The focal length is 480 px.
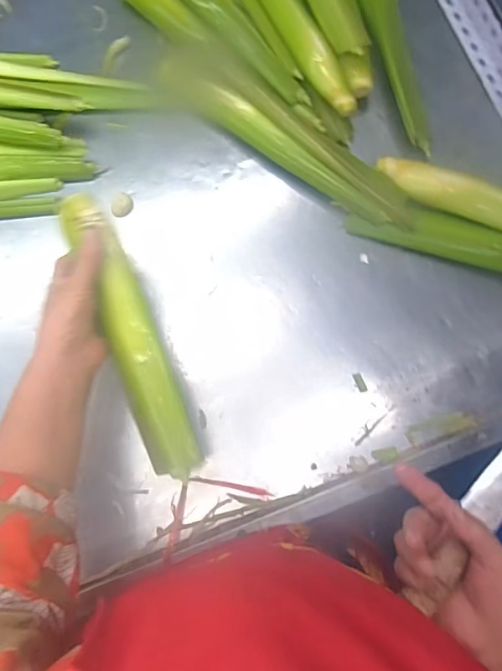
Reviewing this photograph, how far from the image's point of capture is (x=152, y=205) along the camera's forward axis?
0.55m

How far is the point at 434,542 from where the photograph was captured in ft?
1.34

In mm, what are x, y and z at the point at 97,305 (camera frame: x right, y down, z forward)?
(-135, -26, 419)

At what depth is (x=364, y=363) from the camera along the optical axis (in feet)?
1.74

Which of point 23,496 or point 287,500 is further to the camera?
point 287,500

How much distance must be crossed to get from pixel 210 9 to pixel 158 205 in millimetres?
249

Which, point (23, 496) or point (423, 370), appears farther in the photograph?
point (423, 370)

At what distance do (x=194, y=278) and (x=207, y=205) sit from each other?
8.8cm

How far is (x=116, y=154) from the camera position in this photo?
0.57m

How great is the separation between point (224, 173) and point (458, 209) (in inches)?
10.52

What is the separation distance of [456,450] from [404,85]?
41.3 cm

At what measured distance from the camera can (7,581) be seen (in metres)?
0.31

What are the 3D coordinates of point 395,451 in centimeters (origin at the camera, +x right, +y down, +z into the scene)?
(14.8, 11.8, 50.7)

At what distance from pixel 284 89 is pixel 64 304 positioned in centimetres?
37.0

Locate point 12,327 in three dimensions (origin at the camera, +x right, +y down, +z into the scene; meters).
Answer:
(-0.261, -0.009, 0.520)

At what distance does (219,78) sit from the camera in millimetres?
567

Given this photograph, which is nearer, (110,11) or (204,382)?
(204,382)

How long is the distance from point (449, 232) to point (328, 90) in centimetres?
21.3

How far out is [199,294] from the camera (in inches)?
21.06

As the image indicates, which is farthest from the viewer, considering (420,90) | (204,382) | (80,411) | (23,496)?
(420,90)

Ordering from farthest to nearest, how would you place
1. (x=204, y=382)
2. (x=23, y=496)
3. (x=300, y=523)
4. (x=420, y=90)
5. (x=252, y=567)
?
(x=420, y=90), (x=204, y=382), (x=300, y=523), (x=23, y=496), (x=252, y=567)

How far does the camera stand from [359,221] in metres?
0.55

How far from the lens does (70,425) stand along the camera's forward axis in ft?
1.25
